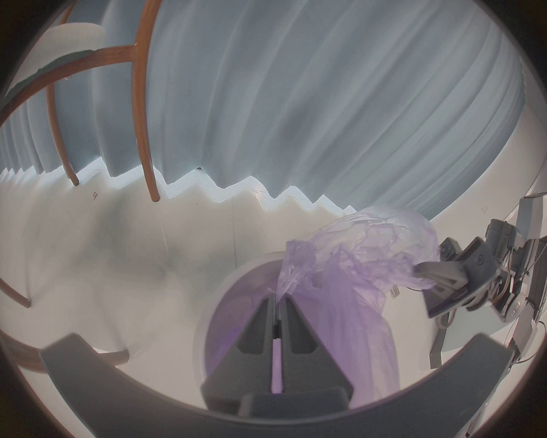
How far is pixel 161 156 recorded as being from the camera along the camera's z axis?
361mm

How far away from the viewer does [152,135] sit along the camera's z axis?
32.4 cm

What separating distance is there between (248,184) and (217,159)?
0.671 ft

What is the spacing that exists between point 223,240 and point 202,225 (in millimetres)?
84

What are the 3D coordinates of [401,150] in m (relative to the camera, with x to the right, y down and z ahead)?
(0.536, -0.285, 0.459)

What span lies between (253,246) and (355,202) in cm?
66.3

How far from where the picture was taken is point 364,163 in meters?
0.575

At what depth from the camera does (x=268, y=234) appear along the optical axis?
517 millimetres

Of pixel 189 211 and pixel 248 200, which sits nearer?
pixel 189 211

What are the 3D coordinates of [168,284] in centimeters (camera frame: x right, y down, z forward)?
(-25.6, 15.9, 29.7)

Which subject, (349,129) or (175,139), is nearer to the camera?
(175,139)

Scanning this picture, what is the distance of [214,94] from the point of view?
1.045ft

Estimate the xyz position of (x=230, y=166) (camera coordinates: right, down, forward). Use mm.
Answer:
(-133, -163, 434)

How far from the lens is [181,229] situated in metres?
0.396

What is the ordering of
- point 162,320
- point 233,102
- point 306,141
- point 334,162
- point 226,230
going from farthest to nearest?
point 334,162, point 226,230, point 306,141, point 233,102, point 162,320

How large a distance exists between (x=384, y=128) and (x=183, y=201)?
0.719m

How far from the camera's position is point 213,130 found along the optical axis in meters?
0.387

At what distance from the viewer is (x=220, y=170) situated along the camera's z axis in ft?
1.479

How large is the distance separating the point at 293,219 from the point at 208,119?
48.2cm

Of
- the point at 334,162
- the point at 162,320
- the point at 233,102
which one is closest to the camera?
the point at 162,320

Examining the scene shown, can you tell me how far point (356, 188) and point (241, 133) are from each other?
594 mm

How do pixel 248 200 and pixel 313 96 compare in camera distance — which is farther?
pixel 248 200

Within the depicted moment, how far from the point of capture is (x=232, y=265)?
400 millimetres
